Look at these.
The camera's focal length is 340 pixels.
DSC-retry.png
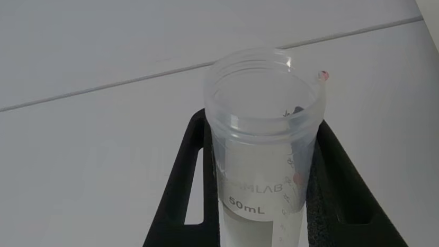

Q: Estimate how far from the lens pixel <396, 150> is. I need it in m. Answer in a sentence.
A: Looking through the camera, pixel <396, 150> is about 0.321 m away.
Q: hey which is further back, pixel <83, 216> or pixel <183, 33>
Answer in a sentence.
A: Between pixel <83, 216> and pixel <183, 33>, the more distant from the lens is pixel <183, 33>.
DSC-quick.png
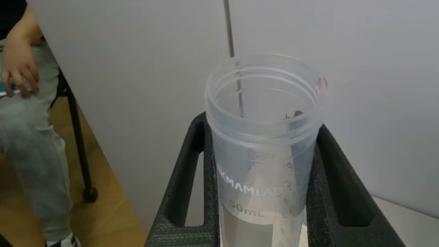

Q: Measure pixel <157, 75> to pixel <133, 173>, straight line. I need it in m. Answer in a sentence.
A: distance from pixel <157, 75> to pixel <133, 173> is roughly 0.416 m
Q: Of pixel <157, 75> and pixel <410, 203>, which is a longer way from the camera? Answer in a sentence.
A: Of pixel <157, 75> and pixel <410, 203>, the one sitting further away is pixel <157, 75>.
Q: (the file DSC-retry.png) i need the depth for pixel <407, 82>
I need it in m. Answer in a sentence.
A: The camera is separated from pixel <407, 82> by 0.342 m.
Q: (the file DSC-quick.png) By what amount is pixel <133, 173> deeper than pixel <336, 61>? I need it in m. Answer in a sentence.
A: Compared with pixel <336, 61>, pixel <133, 173> is farther from the lens by 0.529 m.
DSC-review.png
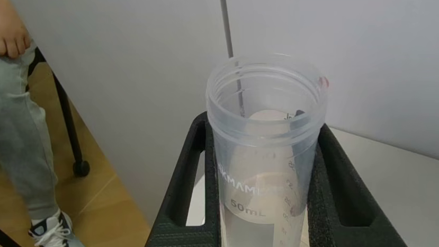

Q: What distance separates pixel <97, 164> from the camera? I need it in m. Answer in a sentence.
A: From where the picture was taken, pixel <97, 164> is about 1.440 m away.
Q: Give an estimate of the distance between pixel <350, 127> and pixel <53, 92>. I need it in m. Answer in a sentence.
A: The segment joining pixel <350, 127> and pixel <53, 92> has a length of 1.803 m.
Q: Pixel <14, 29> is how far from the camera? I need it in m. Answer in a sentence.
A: From where the picture was taken, pixel <14, 29> is about 0.901 m away.
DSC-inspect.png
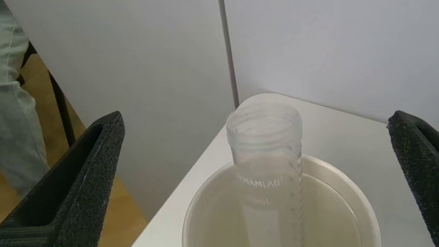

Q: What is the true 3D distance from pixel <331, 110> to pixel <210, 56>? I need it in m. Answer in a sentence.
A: The 3D distance between pixel <331, 110> and pixel <210, 56> comes to 0.138 m.
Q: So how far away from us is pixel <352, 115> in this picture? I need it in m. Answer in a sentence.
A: The camera sees pixel <352, 115> at a depth of 0.325 m.
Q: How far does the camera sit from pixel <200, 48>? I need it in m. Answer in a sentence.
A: The photo places pixel <200, 48> at a depth of 0.368 m.
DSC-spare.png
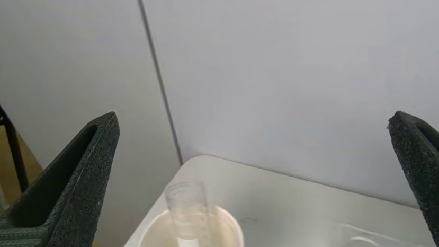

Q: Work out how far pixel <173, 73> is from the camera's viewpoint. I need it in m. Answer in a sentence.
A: Relative to the camera, pixel <173, 73> sits at a depth of 0.403 m.
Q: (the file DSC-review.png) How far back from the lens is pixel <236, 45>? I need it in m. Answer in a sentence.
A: The estimated depth of pixel <236, 45> from the camera is 0.347 m.
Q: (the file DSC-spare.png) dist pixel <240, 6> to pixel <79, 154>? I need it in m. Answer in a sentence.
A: Between pixel <240, 6> and pixel <79, 154>, the distance is 0.248 m.
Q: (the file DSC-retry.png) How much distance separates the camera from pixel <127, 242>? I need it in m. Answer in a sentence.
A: Pixel <127, 242> sits 0.347 m from the camera.
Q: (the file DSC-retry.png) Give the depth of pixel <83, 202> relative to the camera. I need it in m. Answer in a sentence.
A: Pixel <83, 202> sits 0.374 m from the camera.
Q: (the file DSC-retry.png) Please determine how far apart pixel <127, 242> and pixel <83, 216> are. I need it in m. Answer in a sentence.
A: Pixel <127, 242> and pixel <83, 216> are 0.061 m apart.
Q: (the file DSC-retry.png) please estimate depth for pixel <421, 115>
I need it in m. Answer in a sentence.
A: Measured from the camera, pixel <421, 115> is 0.327 m away.
